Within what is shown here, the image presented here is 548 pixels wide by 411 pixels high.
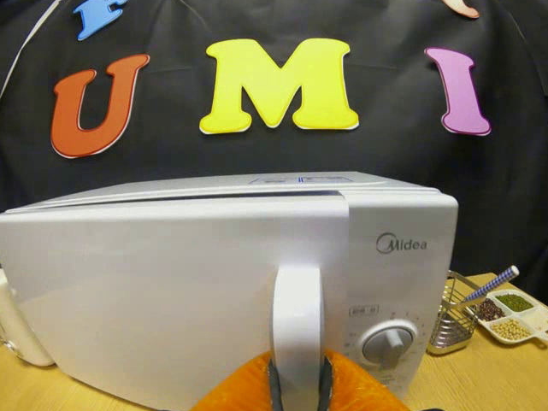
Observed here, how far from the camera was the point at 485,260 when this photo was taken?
0.546 m

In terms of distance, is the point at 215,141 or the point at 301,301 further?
the point at 215,141

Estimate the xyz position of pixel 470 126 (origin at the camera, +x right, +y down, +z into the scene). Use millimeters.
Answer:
(480, -246, 531)

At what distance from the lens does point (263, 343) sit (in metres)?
0.135

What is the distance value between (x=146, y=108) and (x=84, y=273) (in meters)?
0.540

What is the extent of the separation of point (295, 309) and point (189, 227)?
0.066 m

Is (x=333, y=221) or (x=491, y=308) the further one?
(x=491, y=308)

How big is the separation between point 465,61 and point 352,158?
0.496 meters

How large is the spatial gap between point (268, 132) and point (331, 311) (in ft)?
1.636

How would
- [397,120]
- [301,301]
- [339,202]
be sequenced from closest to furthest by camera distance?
[301,301], [339,202], [397,120]

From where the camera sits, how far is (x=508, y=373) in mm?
174

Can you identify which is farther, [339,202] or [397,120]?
[397,120]

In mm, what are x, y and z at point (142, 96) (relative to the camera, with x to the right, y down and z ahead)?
(-315, -296, 547)

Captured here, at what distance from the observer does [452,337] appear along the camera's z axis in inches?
10.02

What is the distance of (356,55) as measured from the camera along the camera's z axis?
556 mm

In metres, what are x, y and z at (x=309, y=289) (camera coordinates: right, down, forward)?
(0.015, 0.042, 0.114)

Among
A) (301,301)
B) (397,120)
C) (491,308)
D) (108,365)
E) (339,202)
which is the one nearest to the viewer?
(301,301)

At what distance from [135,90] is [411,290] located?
0.694 m

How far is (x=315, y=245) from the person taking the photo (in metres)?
0.127

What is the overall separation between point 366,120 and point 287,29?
0.342m

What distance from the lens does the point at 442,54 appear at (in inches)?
20.61

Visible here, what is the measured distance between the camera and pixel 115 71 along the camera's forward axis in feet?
1.746

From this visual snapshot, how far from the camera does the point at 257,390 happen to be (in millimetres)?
86
